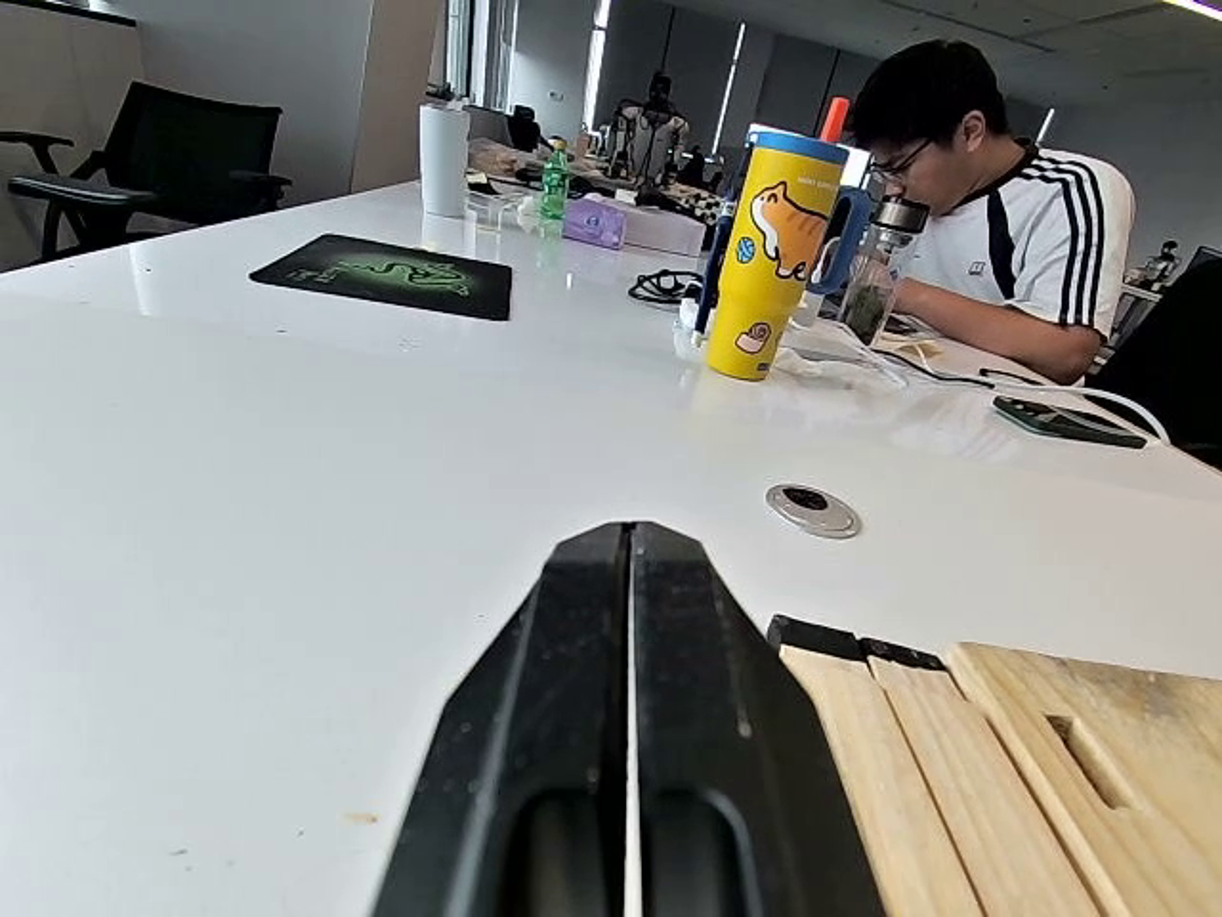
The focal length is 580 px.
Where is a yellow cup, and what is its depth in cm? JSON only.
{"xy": [791, 186], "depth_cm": 50.1}
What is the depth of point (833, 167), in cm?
49.8
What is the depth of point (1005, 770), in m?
0.189
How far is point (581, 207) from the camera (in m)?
1.169
